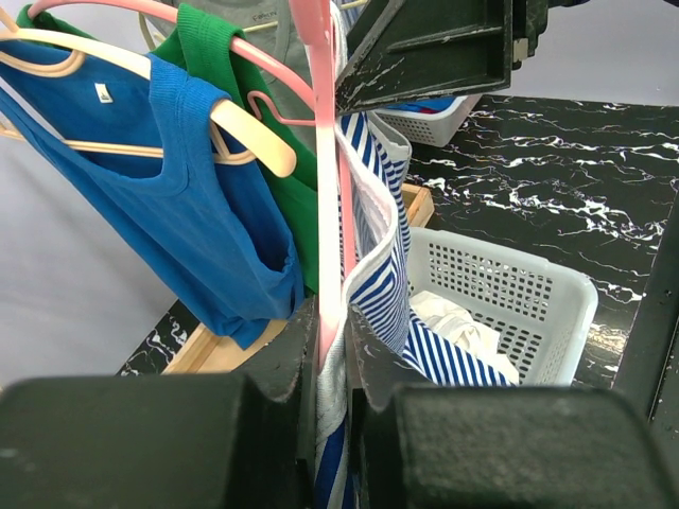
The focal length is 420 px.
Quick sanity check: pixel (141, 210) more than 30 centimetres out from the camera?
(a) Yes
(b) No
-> (a)
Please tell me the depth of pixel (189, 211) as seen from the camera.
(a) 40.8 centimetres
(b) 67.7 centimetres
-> (a)
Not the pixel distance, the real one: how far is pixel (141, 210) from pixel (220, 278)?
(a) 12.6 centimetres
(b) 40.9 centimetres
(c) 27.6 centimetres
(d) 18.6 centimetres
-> (a)
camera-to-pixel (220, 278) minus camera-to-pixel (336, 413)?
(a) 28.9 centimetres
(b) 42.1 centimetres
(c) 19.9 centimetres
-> (b)
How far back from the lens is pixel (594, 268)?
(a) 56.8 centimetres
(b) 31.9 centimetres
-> (a)
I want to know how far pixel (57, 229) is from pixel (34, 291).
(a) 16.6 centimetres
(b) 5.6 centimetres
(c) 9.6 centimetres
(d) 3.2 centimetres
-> (c)
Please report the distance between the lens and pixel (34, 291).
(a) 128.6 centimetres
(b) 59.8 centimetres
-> (b)
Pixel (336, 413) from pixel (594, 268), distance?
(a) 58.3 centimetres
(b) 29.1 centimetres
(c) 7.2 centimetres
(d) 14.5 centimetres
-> (a)
